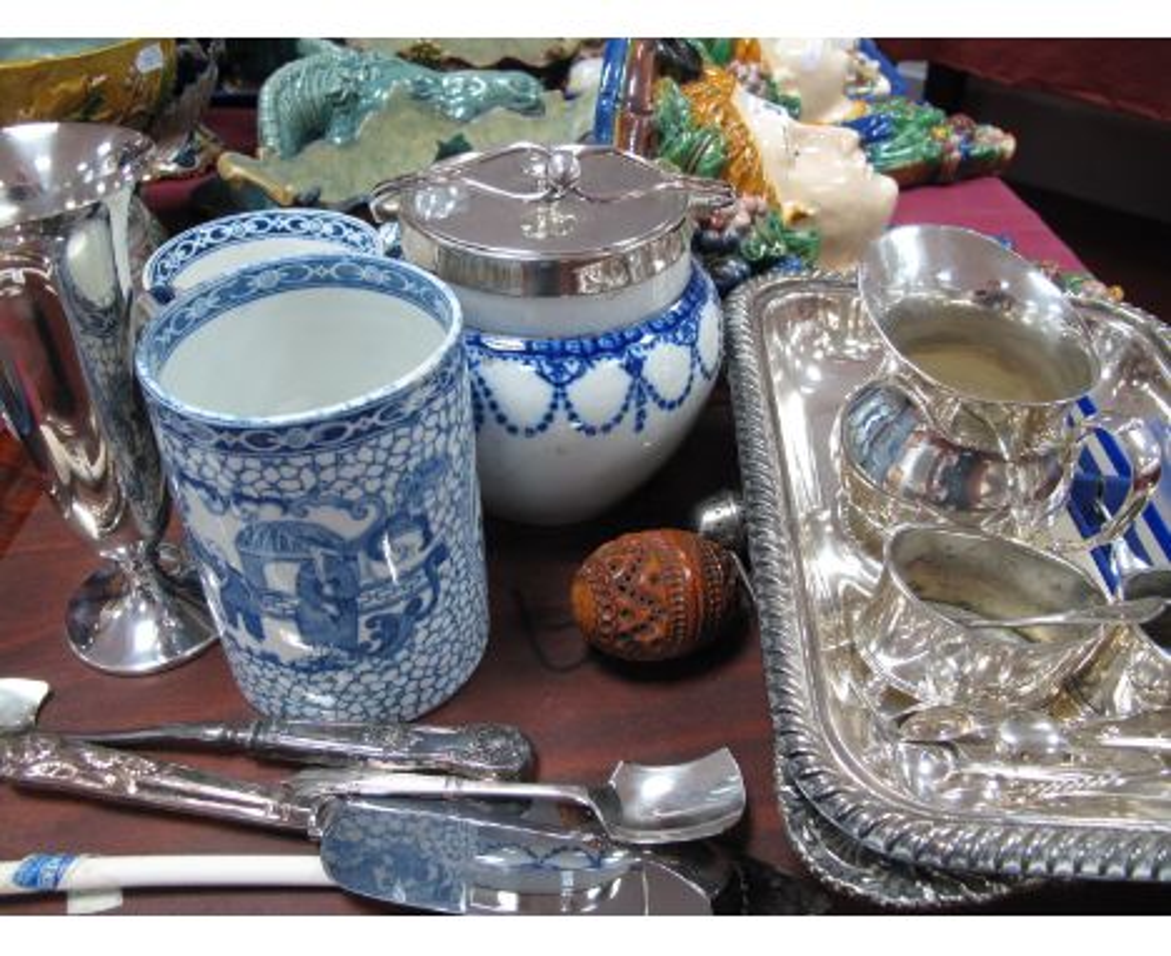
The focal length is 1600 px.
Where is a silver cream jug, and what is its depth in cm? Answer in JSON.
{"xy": [974, 396], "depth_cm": 47.8}
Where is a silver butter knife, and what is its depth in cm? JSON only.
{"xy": [354, 747], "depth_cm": 45.3}
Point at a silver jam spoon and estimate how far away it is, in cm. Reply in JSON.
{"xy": [609, 804], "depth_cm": 43.8}
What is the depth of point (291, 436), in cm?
40.4
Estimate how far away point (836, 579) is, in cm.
49.9
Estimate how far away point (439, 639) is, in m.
0.46
